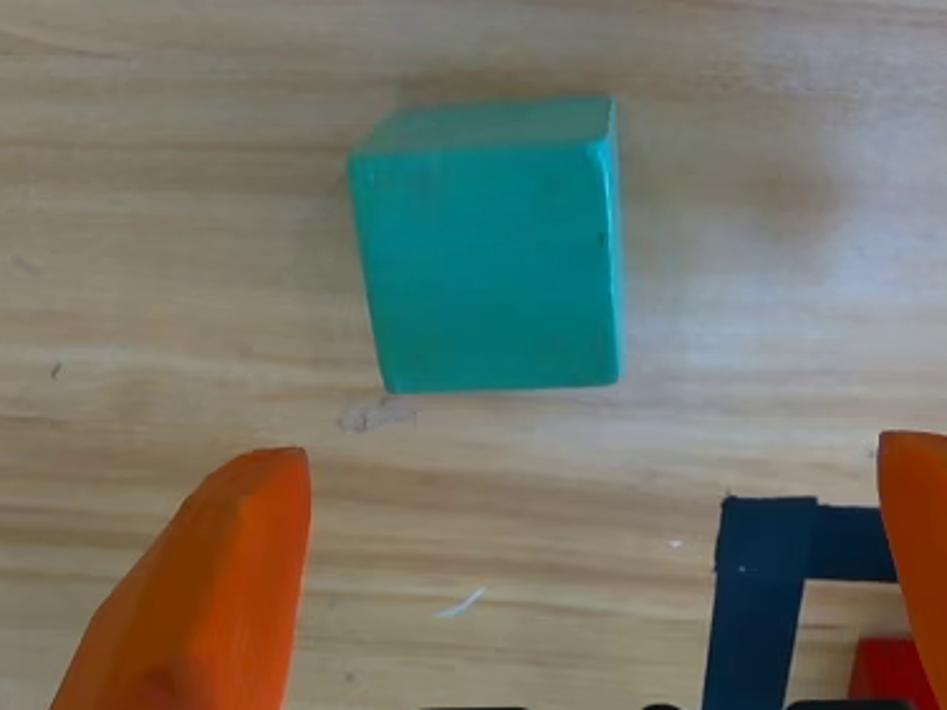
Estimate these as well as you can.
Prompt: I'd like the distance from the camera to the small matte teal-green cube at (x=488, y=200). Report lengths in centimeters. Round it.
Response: 15

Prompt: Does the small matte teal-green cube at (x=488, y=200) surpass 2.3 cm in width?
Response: Yes.

